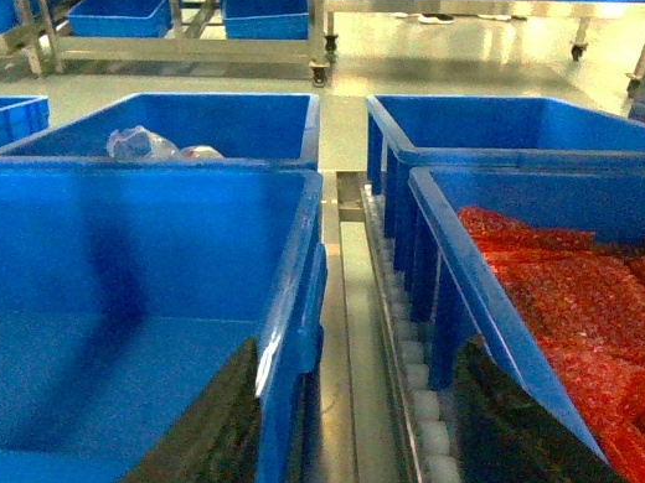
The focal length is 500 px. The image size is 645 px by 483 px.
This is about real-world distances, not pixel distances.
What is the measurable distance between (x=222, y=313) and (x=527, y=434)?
17.65 inches

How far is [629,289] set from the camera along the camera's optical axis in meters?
0.403

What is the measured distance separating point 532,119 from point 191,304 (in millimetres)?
769

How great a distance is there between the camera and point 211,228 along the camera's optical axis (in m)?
0.465

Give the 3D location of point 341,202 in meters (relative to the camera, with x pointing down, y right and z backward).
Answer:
(-0.070, 0.034, -0.883)

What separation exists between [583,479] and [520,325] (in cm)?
19.2

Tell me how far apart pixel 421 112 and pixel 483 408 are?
900mm

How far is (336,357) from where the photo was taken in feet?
1.591

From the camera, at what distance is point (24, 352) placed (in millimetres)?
466

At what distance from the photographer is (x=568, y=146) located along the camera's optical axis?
0.830 m

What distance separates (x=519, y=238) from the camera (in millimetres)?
474

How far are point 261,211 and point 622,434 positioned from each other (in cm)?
31.6

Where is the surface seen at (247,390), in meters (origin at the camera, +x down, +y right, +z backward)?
(0.029, -0.015, -0.096)

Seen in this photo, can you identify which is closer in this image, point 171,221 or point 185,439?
point 185,439

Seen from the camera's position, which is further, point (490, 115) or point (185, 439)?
point (490, 115)

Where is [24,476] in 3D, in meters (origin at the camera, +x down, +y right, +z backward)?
(0.072, -0.092, -0.150)

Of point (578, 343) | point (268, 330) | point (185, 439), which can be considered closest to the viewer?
point (185, 439)

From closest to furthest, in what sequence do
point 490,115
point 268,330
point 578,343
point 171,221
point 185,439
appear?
point 185,439
point 268,330
point 578,343
point 171,221
point 490,115

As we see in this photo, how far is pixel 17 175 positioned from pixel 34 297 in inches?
5.38

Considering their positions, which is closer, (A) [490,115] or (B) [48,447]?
(B) [48,447]

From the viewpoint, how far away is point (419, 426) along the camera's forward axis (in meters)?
0.391

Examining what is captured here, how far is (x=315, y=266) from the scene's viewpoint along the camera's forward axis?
1.052 feet

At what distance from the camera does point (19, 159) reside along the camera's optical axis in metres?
0.495
